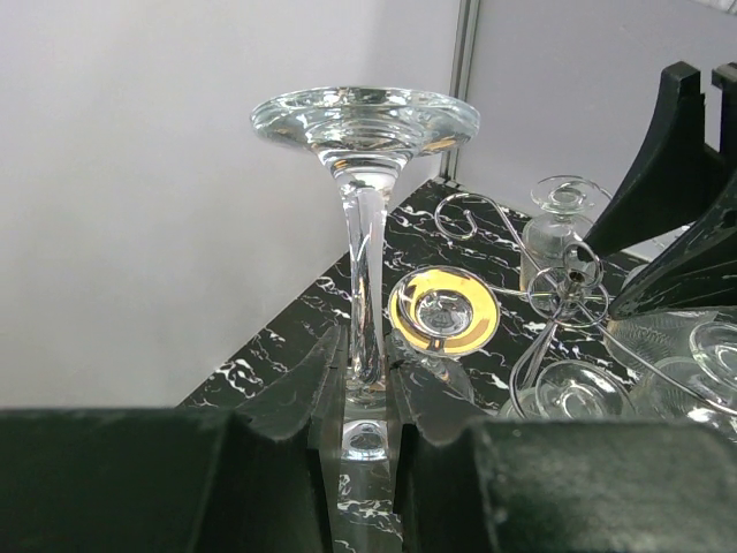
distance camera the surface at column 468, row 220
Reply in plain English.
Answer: Maybe 891mm.
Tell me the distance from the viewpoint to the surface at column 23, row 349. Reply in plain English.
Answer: It's roughly 404mm from the lens.
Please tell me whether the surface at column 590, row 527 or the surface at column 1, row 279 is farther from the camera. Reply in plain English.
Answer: the surface at column 1, row 279
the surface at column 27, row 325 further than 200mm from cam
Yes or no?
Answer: yes
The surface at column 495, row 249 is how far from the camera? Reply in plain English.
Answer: Maybe 834mm.
